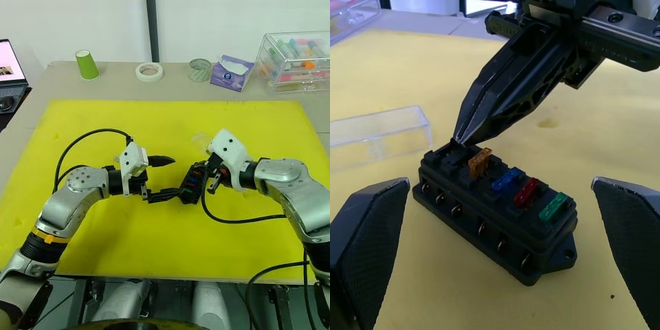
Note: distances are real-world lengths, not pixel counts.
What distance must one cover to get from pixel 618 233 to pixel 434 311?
86mm

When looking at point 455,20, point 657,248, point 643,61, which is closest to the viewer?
point 657,248

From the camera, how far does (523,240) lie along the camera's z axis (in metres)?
0.13

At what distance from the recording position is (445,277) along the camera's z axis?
134 millimetres

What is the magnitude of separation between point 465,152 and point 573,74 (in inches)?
2.98

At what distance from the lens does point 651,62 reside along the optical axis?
117 mm

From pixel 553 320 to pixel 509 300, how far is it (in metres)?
0.02

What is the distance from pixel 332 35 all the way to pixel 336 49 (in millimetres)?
102

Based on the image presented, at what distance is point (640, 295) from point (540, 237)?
5.2 cm

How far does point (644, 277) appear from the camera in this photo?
75mm

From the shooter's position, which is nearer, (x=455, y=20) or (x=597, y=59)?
(x=597, y=59)

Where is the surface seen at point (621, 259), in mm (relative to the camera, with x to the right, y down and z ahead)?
(40, 30, 87)

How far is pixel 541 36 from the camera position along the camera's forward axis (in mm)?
139

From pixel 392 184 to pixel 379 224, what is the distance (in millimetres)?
19

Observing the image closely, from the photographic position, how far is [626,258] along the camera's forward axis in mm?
84

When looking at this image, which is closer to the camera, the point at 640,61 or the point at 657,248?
the point at 657,248

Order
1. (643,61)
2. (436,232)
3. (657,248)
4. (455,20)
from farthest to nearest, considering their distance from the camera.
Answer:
(455,20) → (436,232) → (643,61) → (657,248)

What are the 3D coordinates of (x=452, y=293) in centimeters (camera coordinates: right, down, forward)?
(-2.0, 6.2, 12.8)

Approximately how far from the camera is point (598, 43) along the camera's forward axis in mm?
128

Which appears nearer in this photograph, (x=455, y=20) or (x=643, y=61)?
(x=643, y=61)

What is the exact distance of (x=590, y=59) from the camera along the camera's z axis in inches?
5.92

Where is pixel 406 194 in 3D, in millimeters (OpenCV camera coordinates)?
(-33, 11, 99)

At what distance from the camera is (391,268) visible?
0.08 metres
